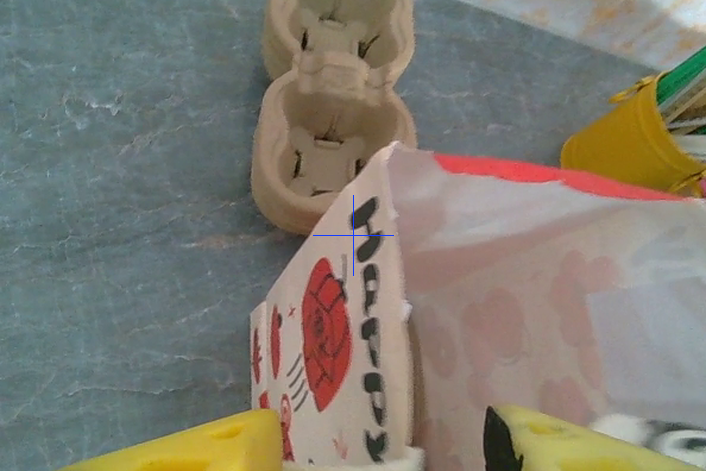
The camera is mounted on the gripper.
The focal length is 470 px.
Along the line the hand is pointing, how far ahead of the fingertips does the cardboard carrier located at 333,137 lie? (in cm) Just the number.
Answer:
28.5
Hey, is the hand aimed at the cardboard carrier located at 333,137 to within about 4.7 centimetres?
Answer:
yes
